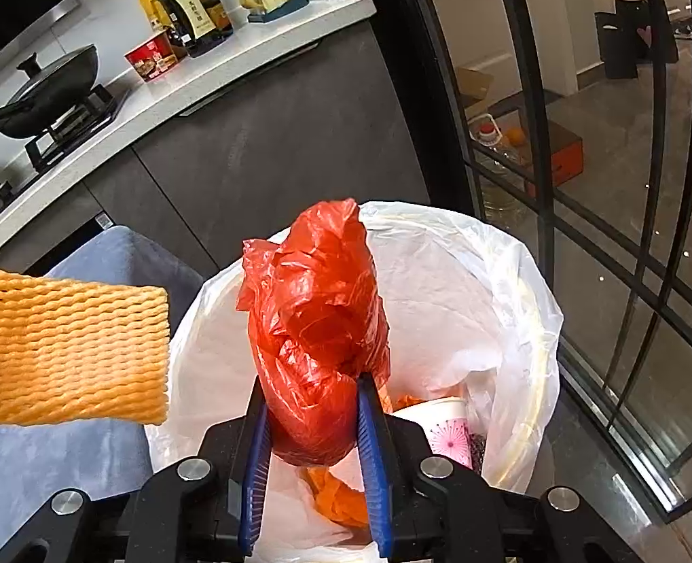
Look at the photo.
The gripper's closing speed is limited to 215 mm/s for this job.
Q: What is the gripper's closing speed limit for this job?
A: The gripper's closing speed limit is 215 mm/s.
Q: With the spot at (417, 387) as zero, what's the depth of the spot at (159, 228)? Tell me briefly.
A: It's 14.0 inches deeper.
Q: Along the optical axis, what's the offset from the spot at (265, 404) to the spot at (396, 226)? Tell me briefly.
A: 7.8 inches farther.
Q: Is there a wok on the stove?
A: Yes, there is
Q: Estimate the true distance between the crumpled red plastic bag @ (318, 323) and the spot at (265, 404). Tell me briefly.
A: Estimated: 1.0 inches.
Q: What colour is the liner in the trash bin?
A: White
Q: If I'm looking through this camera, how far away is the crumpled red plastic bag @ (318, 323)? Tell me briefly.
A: It's about 4.3 inches away.
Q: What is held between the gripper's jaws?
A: A crumpled red plastic bag
